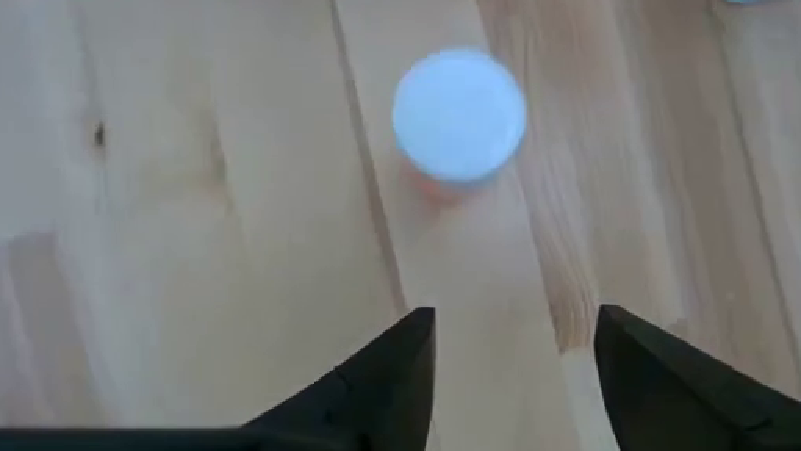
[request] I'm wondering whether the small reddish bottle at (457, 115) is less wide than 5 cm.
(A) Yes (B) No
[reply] (A) Yes
